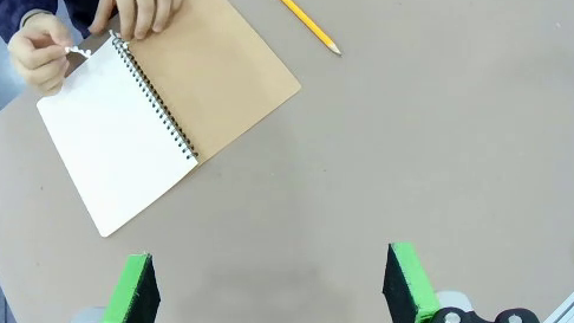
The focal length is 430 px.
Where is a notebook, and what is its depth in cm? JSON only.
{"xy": [149, 108], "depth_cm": 48.9}
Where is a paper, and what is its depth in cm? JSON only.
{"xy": [122, 156], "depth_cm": 48.3}
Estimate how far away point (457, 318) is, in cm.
8.5
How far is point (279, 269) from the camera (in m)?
0.406
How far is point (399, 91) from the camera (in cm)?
42.2
